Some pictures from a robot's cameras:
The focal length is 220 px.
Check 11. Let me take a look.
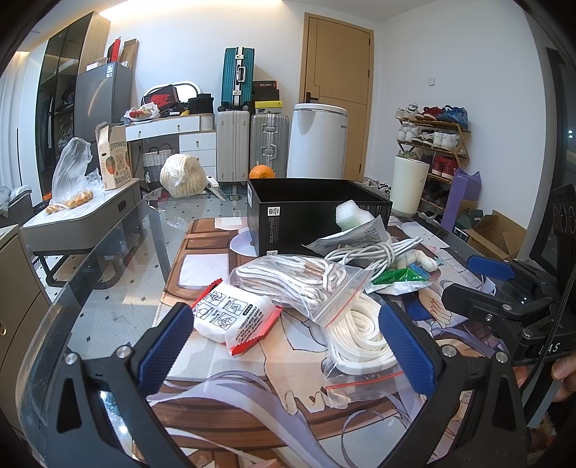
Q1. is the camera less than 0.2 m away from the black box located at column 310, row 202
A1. No

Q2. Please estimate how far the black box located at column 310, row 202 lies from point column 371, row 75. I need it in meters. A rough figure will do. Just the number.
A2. 2.90

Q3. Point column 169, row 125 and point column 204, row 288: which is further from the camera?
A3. point column 169, row 125

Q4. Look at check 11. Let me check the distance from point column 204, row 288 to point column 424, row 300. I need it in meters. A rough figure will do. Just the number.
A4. 0.24

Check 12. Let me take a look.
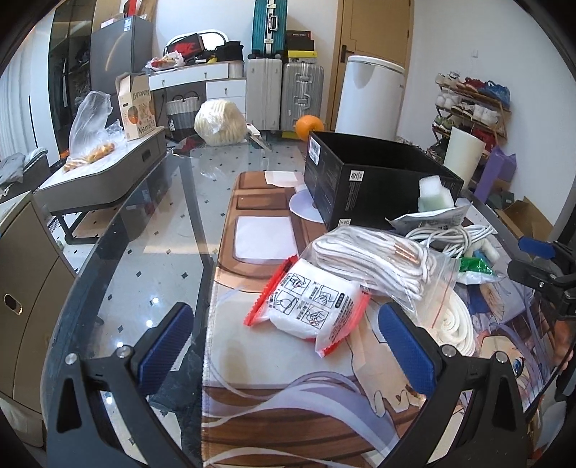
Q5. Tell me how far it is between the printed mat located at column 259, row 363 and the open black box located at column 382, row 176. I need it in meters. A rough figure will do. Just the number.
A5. 0.18

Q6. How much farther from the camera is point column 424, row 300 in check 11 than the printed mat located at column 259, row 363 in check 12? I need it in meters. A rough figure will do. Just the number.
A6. 0.09

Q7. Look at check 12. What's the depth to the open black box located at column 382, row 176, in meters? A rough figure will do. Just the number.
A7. 0.18

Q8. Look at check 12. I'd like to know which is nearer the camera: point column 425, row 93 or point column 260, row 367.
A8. point column 260, row 367

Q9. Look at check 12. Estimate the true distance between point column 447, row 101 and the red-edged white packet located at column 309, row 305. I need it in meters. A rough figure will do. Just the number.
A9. 1.95

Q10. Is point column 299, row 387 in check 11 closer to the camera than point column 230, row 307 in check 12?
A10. Yes

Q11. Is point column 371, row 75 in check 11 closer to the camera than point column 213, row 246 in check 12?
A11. No

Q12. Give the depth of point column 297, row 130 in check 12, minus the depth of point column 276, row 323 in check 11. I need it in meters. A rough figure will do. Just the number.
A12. 0.27

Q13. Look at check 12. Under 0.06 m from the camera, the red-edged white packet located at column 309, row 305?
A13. No

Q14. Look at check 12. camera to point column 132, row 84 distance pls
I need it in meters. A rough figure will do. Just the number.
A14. 0.64

